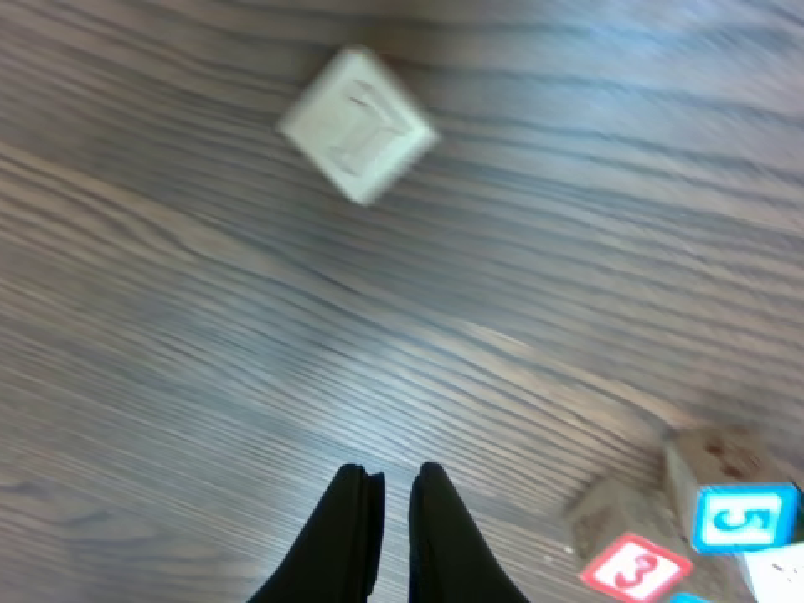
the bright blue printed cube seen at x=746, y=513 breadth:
0.032 metres.
